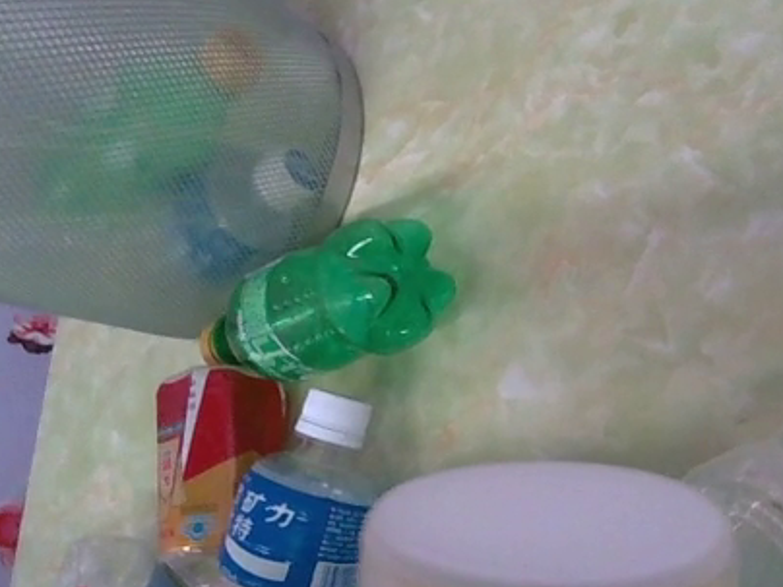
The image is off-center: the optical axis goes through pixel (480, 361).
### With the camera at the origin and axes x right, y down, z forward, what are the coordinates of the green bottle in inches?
(-2.5, -1.1, 12.8)

